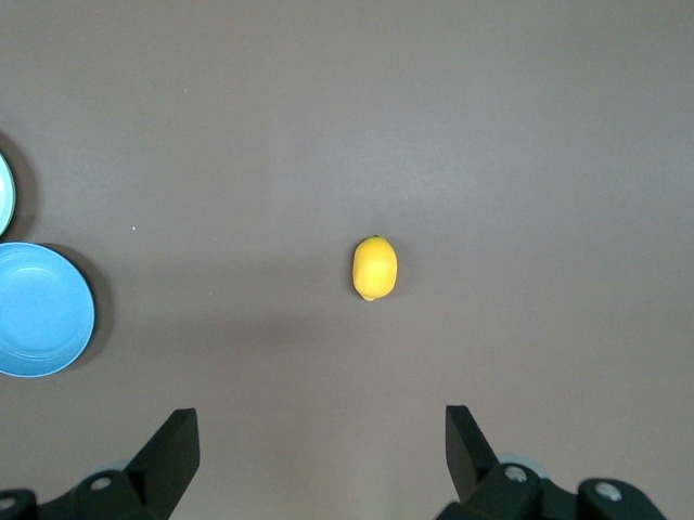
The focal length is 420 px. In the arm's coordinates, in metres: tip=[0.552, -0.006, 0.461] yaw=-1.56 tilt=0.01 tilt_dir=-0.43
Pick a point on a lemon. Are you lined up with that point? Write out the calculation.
Lemon: at (374, 271)
Spot straight below the gripper: (337, 269)
Offset right in the image ~ 0.050 m
Offset up in the image ~ 0.005 m
Image right, in the arm's axes = (cos(yaw), sin(yaw)) = (cos(-1.56), sin(-1.56)) = (0.011, -1.000)
Image up, in the arm's axes = (-sin(yaw), cos(yaw)) = (1.000, 0.011)
Move = offset right * image right + offset up * image up = 0.050 * (0.011, -1.000) + 0.005 * (1.000, 0.011) = (0.006, -0.050) m
New position = tip + move = (0.552, -0.006) + (0.006, -0.050) = (0.558, -0.056) m
Length of the move = sqrt(0.006**2 + (-0.050)**2) = 0.050 m
Lined up (within 0.02 m)? 0.050 >= 0.02, so no
